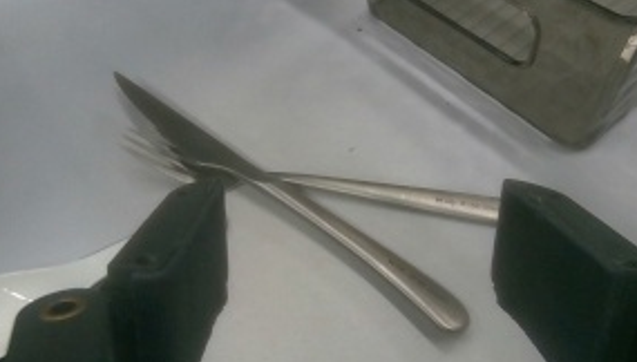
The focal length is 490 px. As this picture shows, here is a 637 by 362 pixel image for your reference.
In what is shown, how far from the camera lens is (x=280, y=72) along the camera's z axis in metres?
0.280

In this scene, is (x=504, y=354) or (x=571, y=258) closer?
(x=571, y=258)

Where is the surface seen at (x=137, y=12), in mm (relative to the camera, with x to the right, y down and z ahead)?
(-125, -117, 334)

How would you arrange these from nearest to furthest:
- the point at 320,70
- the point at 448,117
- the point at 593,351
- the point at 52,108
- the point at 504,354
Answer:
the point at 593,351, the point at 504,354, the point at 448,117, the point at 320,70, the point at 52,108

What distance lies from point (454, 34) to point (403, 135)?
5.4 cm

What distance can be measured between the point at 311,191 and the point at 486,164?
8.2 centimetres

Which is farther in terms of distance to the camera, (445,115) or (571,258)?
(445,115)

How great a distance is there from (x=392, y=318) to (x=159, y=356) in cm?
14.1

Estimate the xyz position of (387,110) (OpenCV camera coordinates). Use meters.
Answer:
(0.036, -0.037, 0.253)

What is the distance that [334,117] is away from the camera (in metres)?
0.256

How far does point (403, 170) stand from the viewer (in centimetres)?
23.2

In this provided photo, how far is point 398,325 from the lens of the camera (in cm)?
19.5

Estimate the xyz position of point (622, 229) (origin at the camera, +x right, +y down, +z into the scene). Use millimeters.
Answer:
(126, 20, 200)

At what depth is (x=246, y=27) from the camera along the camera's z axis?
0.306 metres

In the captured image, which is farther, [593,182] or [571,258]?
[593,182]

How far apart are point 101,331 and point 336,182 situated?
173mm

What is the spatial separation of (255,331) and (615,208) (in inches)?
6.32

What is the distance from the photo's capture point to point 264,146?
0.834ft

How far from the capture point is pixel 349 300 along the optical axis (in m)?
0.204

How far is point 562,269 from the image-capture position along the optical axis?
7.9 centimetres

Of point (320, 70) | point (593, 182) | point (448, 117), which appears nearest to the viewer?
point (593, 182)

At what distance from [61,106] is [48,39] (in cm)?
7.1

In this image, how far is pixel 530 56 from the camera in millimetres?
202
